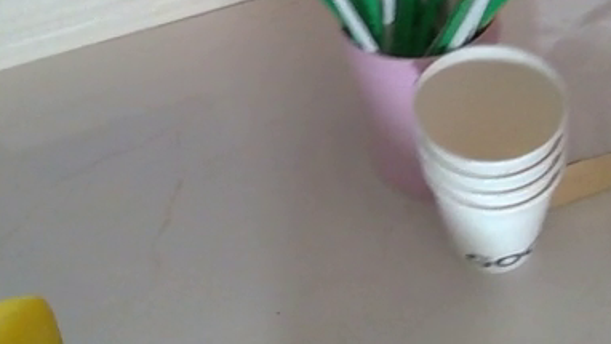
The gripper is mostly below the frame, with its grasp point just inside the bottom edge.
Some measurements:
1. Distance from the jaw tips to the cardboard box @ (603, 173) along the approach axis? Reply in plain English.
The forward distance from the fingertips along the gripper's axis to the cardboard box @ (603, 173) is 319 millimetres.
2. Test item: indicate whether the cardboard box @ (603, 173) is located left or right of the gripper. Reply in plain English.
To line up with the cardboard box @ (603, 173), the gripper must shift right.
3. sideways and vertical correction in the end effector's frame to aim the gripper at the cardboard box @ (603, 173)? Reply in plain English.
Aligning the claw with the cardboard box @ (603, 173) in the tool frame takes 171 millimetres right and 178 millimetres down.
